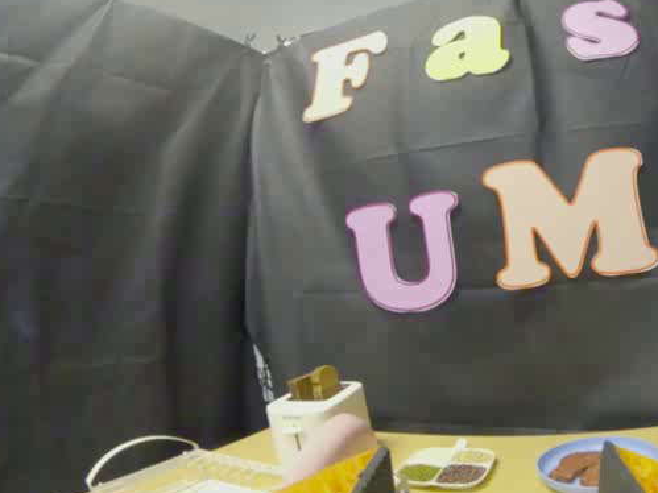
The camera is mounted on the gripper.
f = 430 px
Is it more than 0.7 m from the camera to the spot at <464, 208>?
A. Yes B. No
A. Yes
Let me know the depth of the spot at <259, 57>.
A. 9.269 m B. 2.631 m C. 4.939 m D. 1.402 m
D. 1.402 m
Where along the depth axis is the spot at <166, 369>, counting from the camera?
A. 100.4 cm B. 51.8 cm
A. 100.4 cm
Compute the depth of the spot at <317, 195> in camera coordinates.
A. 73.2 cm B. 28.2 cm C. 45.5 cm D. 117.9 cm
D. 117.9 cm
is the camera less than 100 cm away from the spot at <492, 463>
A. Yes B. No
A. Yes
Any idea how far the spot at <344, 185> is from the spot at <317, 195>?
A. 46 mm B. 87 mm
B. 87 mm
